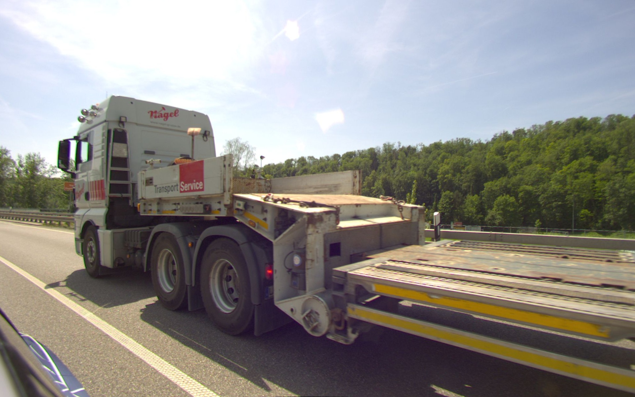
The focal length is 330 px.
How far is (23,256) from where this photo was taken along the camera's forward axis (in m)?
9.61

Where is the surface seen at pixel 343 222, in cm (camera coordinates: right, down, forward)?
(24, 20, 263)

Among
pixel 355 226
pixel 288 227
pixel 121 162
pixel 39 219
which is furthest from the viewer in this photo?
pixel 39 219

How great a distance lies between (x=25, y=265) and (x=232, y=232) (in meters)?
6.11

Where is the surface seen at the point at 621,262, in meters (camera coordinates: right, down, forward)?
(2.57, 0.52, 2.75)

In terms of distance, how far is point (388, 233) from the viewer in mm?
2483

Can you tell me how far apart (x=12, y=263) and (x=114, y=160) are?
5377mm

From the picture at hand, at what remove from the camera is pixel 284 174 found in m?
3.06

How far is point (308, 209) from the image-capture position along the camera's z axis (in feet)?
9.47

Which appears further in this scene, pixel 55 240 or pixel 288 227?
pixel 55 240

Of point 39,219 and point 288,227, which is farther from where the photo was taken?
point 39,219

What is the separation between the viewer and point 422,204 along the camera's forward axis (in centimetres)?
238

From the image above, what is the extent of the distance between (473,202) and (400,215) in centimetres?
178

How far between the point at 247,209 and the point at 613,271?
3003 mm

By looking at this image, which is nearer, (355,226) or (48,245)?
(355,226)

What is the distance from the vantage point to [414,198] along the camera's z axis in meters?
2.47

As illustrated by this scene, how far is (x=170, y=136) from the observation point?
574cm

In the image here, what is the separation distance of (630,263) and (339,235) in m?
2.83

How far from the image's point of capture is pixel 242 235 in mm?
5950

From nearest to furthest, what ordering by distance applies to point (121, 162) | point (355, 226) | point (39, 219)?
point (355, 226) → point (121, 162) → point (39, 219)

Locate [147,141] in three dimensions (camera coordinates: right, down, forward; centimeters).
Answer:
(-264, -87, 527)

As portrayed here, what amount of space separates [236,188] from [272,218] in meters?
0.57

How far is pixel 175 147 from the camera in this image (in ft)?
19.1
